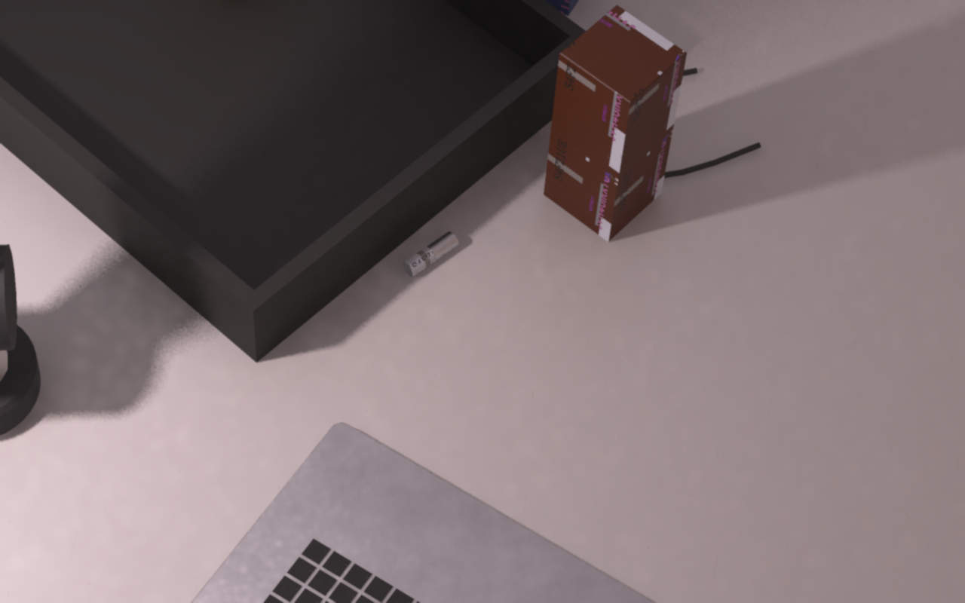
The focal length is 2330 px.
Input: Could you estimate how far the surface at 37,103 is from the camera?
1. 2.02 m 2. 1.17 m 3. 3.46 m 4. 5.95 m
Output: 1. 2.02 m
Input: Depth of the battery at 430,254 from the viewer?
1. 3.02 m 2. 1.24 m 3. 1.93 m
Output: 3. 1.93 m
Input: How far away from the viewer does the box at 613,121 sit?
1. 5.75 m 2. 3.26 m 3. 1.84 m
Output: 3. 1.84 m
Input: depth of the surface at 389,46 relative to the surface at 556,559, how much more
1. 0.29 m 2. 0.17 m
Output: 1. 0.29 m
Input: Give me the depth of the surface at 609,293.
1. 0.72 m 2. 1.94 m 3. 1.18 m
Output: 2. 1.94 m
